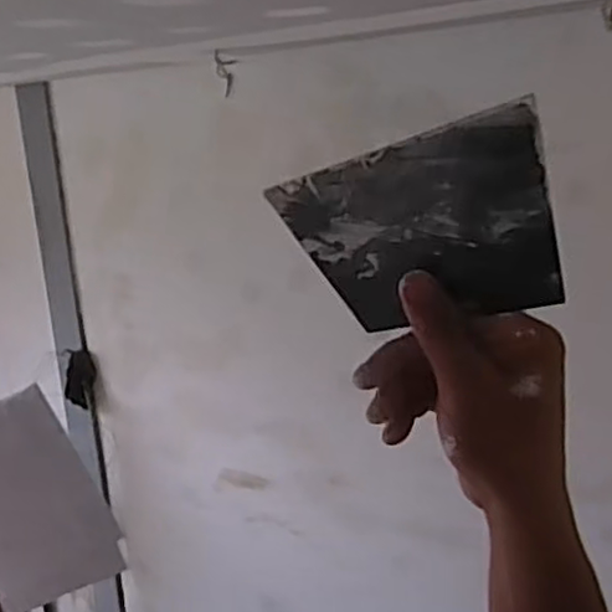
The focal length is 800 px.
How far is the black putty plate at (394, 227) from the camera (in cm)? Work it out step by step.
Opposite edges: (265, 199), (535, 105)
Real size ≈ 14.0 cm
Size in pixels = sqrt((535 - 265)^2 + (199 - 105)^2) = 286 px
Depth = focal length * real size / size in pixels = 800 * 14.0 / 286 = 39.2 cm
